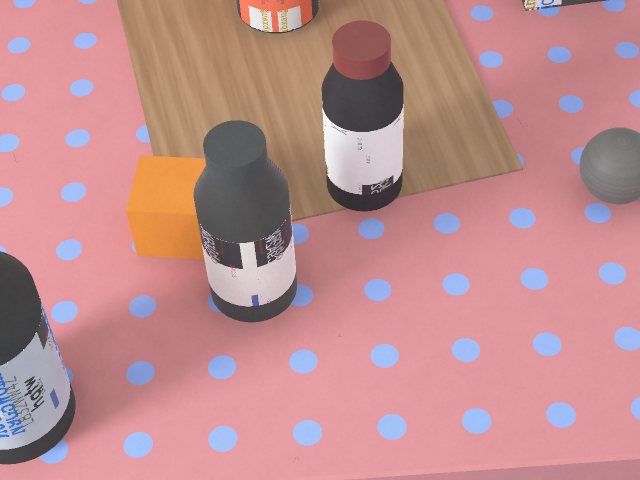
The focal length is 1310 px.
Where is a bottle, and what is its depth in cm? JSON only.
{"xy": [245, 224], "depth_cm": 63.4}
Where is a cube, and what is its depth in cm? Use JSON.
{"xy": [165, 207], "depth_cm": 69.6}
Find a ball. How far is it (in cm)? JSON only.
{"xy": [612, 166], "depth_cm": 70.7}
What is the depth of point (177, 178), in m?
0.71
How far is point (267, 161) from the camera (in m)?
0.63
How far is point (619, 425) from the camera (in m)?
0.65
